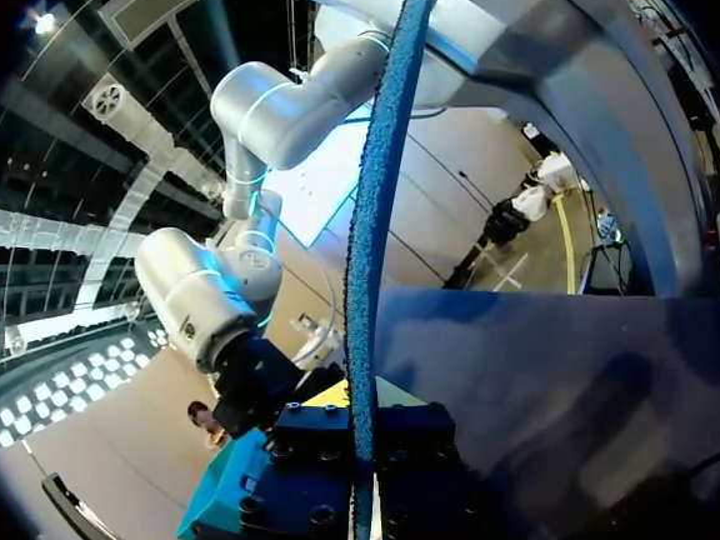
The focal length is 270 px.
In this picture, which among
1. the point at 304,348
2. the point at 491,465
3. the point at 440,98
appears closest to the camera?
the point at 491,465

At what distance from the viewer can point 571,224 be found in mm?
1355

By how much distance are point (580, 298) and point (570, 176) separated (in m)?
1.976

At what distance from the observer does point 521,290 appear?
1.452m

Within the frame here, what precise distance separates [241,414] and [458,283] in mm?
2268

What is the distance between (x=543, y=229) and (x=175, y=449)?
358.0 centimetres

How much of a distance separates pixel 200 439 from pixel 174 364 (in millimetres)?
878

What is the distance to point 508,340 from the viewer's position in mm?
305

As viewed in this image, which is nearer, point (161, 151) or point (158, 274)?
point (158, 274)

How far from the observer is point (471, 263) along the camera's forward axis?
2.267 m

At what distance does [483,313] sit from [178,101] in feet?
14.565

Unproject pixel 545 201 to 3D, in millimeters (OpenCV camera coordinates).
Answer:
(1547, -584, 1764)

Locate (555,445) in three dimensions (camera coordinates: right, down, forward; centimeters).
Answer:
(17.0, 15.2, 14.3)

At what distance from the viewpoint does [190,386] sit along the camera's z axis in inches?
84.53

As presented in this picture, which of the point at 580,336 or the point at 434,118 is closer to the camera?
the point at 580,336

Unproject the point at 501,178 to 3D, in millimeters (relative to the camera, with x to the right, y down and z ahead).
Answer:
(1396, -921, 2237)

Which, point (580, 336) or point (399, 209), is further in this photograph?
point (399, 209)

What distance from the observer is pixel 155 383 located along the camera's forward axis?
187.2 cm

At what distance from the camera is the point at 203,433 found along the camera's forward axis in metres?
1.843

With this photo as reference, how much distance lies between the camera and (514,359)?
0.893 ft

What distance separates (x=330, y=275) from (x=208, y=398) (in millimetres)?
1856

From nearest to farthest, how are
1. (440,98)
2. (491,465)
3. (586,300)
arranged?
(491,465) < (586,300) < (440,98)

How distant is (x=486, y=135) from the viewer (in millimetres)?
2178
